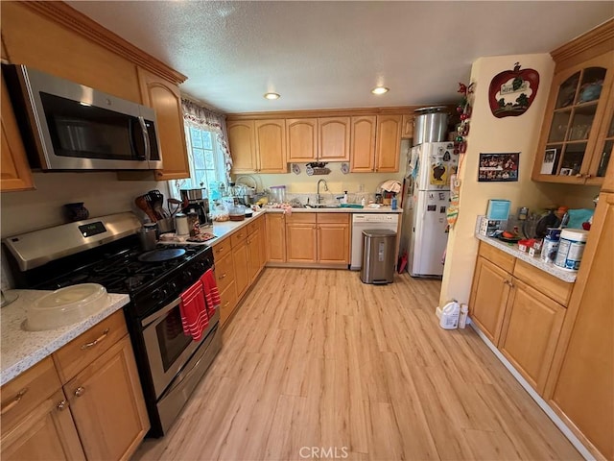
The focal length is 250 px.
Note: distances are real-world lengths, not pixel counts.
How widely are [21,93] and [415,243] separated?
11.6 ft

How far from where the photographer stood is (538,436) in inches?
55.1

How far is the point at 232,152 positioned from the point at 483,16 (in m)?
3.20

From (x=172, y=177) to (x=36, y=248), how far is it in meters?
0.95

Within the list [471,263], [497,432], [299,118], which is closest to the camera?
[497,432]

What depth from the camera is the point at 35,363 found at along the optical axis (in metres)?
0.82

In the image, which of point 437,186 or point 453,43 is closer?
point 453,43

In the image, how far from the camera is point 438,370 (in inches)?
73.4

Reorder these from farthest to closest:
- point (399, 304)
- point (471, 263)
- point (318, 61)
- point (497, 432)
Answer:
point (399, 304) → point (471, 263) → point (318, 61) → point (497, 432)

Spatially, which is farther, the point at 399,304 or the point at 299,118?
the point at 299,118

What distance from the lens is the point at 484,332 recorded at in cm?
210

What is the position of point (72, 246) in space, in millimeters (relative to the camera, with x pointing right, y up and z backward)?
(-1352, -91, -1433)

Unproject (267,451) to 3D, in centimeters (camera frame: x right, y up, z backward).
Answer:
(-22, -120, -134)

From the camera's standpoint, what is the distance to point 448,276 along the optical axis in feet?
7.55

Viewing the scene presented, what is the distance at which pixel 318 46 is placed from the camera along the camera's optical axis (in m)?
1.62

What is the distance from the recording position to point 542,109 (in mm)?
1848

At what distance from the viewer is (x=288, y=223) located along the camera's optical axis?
3.62 m

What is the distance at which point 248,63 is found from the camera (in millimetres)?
1879

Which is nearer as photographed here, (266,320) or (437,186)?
(266,320)

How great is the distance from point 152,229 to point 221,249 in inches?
22.5

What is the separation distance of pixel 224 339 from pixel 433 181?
2.88m

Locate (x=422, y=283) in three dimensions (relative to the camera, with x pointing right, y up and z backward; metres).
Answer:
(1.51, -0.70, -3.26)

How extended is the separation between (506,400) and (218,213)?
3.01 meters
